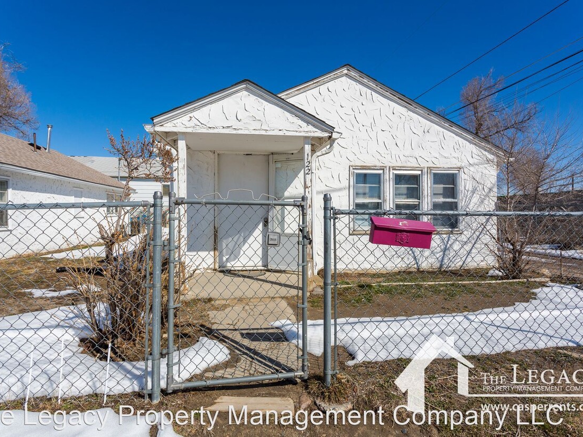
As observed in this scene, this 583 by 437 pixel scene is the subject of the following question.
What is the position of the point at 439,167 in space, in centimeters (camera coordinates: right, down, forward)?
(367, -128, 748)

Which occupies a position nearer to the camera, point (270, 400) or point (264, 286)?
point (270, 400)

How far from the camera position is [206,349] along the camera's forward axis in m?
2.96

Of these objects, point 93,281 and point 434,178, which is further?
point 434,178

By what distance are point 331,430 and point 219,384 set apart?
88 cm

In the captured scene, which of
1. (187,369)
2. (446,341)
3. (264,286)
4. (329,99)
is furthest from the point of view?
(329,99)

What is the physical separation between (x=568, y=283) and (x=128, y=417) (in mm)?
7739

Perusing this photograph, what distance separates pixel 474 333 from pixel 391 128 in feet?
17.0

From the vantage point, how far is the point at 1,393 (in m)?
2.21

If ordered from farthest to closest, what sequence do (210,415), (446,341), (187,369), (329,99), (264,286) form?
(329,99) > (264,286) > (446,341) > (187,369) > (210,415)

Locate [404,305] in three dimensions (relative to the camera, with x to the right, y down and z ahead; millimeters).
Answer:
(1755, 1352, 4674)

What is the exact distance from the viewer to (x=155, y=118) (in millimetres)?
4774

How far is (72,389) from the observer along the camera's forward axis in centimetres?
227

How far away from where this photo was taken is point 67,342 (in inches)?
117

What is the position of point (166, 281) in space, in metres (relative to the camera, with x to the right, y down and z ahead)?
(-1.36, 0.69, 3.24)

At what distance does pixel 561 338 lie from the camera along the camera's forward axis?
3400 mm

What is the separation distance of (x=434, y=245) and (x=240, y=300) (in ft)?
16.8

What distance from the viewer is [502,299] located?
16.5 ft

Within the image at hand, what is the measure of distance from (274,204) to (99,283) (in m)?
2.30

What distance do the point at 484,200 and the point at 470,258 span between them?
156 centimetres

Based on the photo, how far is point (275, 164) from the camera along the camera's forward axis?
6.64 meters

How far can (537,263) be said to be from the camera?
24.0ft

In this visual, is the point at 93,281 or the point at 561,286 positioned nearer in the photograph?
the point at 93,281
